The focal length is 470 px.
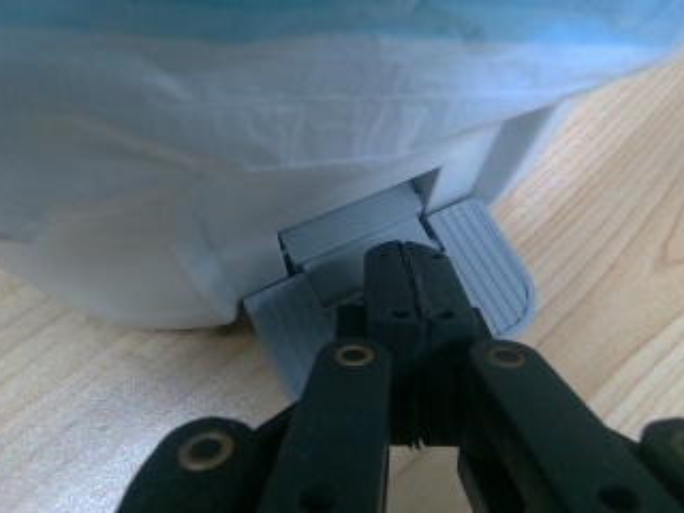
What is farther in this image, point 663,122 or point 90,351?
point 663,122

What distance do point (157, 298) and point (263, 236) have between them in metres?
0.024

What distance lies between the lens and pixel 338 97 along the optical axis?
0.042 meters

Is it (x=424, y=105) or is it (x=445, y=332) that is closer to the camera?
(x=424, y=105)

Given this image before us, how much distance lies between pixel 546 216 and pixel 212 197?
106mm

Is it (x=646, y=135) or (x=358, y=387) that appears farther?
(x=646, y=135)

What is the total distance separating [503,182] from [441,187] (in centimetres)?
2.9

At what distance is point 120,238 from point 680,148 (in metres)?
0.172

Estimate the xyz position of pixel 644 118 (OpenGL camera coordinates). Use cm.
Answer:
(10.5, 4.8, -15.7)

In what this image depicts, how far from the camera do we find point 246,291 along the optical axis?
3.68 inches

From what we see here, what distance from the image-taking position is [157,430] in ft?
0.364

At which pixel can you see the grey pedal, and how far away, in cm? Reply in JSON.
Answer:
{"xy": [484, 261], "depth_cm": 10.2}

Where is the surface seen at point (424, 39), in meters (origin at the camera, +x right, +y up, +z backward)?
(0.007, 0.019, -0.041)

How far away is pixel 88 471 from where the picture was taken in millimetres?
107

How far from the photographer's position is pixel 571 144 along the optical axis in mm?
152

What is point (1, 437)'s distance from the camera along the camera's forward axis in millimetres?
110

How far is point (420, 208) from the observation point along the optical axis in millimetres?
102

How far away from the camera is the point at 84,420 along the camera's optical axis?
0.367ft
